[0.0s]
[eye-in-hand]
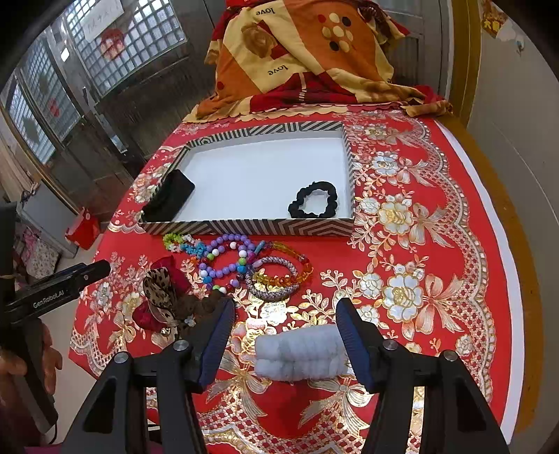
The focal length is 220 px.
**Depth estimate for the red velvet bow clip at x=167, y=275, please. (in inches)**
9.2 in

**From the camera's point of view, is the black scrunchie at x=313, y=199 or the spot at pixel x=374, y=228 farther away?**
the black scrunchie at x=313, y=199

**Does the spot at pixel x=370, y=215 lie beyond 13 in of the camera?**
no

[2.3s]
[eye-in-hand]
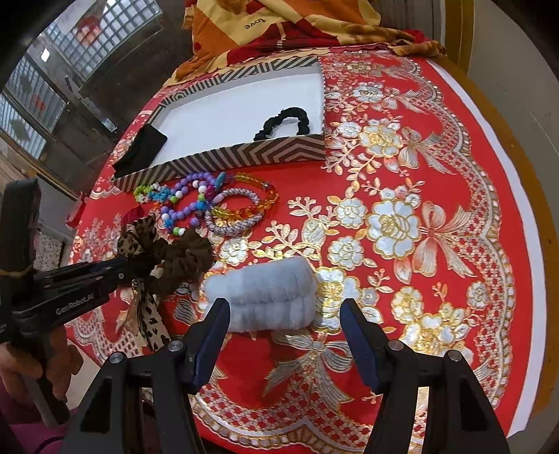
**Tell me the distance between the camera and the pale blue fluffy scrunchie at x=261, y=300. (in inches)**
5.2 in

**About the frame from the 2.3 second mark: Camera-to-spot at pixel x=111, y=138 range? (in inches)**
34.5 in

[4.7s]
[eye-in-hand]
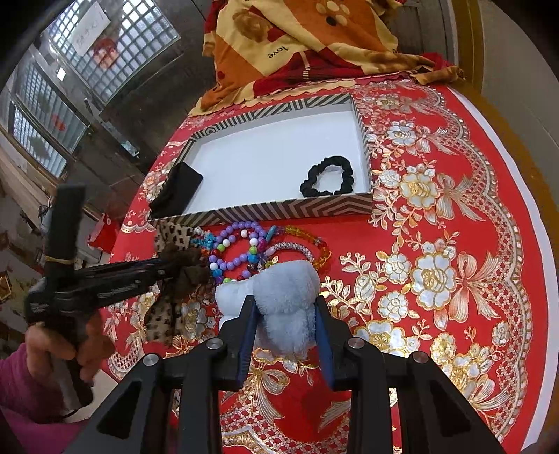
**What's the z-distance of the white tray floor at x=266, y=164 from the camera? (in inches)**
12.0 in

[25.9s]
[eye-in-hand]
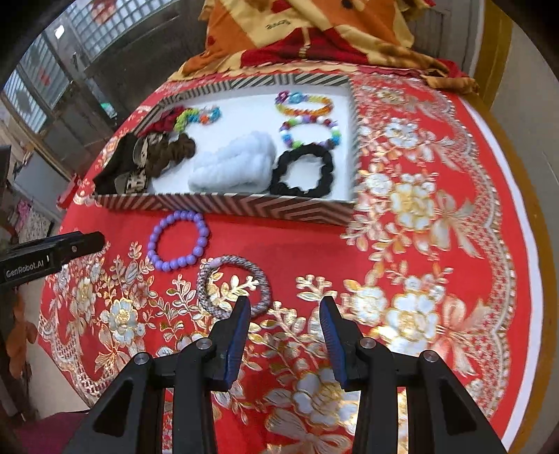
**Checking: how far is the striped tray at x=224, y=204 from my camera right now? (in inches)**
6.8 in

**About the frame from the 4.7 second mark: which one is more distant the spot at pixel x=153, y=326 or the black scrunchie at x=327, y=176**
the black scrunchie at x=327, y=176

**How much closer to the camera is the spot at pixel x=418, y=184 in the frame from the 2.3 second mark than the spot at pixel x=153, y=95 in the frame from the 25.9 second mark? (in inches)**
8.4 in

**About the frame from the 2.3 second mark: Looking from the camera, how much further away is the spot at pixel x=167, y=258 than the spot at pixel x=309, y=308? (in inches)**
1.9 in

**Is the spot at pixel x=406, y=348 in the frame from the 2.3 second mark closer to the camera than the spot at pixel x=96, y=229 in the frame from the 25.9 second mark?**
yes

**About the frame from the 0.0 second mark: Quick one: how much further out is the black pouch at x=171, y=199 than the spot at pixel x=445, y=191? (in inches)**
2.5 in

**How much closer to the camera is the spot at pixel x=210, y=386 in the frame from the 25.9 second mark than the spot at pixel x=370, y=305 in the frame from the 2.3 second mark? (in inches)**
3.3 in

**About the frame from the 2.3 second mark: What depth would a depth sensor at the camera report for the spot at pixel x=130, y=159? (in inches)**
10.0 in

